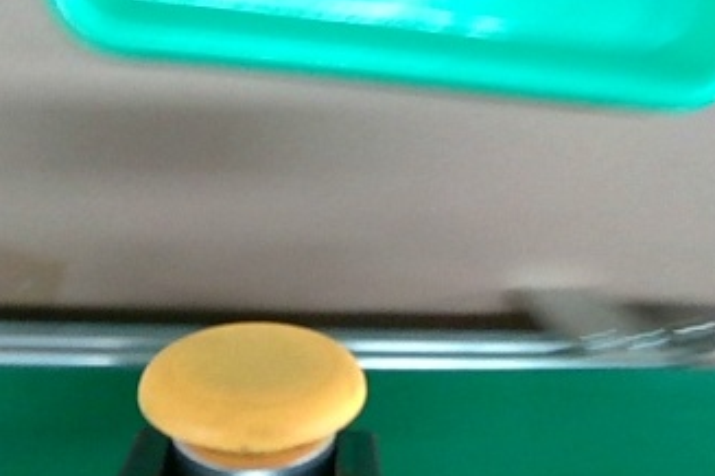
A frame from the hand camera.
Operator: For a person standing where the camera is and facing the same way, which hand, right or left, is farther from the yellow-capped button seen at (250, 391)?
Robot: right
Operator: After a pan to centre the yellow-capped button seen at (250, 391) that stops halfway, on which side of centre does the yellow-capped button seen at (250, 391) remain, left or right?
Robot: left
